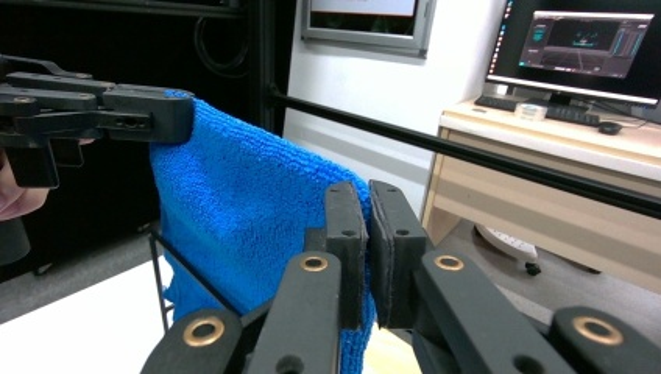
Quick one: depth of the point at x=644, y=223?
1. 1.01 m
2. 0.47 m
1
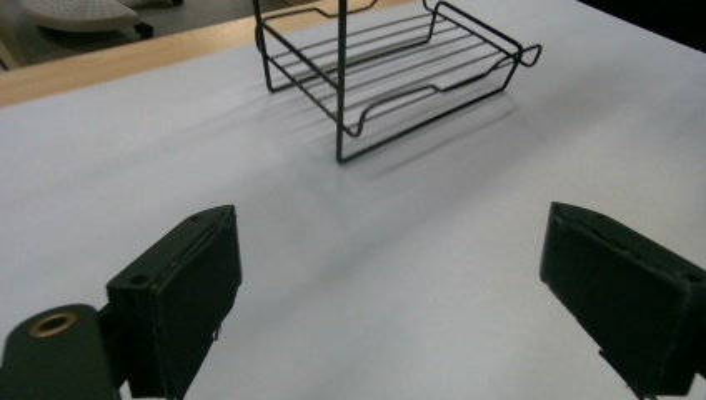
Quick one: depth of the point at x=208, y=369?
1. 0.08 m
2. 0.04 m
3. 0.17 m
3
